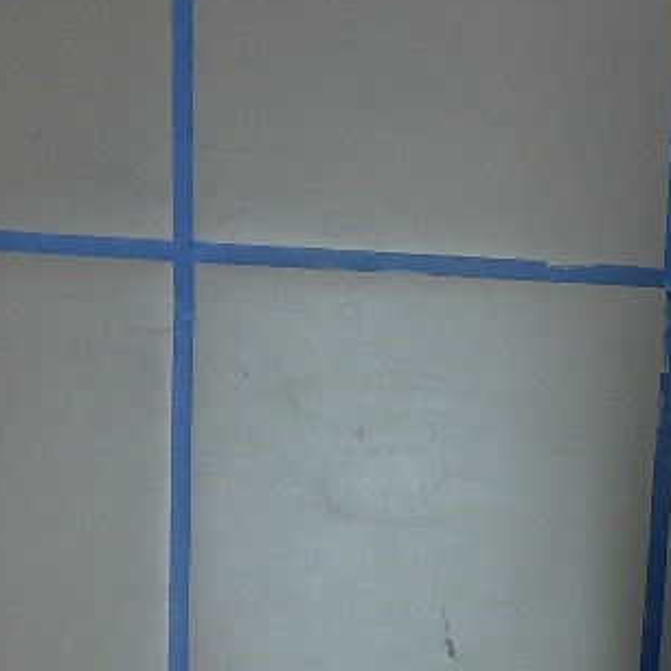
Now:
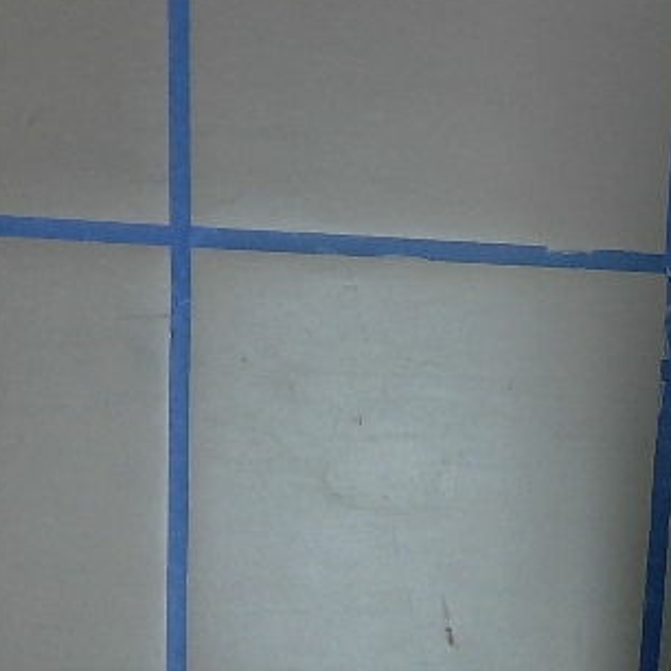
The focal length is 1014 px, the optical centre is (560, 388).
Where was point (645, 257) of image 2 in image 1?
[645, 272]
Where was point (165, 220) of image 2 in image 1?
[168, 235]
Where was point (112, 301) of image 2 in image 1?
[116, 315]
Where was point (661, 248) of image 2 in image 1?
[660, 263]
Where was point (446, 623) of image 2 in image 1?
[446, 636]
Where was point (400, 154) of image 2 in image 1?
[401, 170]
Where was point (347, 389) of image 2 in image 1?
[348, 402]
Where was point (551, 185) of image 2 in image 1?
[551, 200]
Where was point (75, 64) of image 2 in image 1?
[79, 81]
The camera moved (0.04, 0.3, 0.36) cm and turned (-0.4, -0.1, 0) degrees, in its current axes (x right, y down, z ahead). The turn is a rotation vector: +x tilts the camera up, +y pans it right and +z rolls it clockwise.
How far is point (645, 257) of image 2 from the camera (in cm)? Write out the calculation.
Same point in image 1: (645, 272)
Lens distortion: small
Without the rotation = (645, 272) rotated by (0.4, 0.1, 0) degrees = (647, 265)
Disparity in y = 265 - 257 = 8 px, too small to triangulate
Estimated depth ≈ 49.1 cm
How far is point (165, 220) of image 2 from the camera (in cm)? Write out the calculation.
Same point in image 1: (168, 235)
Lens distortion: small
Without the rotation = (168, 235) rotated by (0.4, 0.1, 0) degrees = (170, 228)
Disparity in y = 228 - 220 = 8 px, too small to triangulate
Estimated depth ≈ 48.6 cm
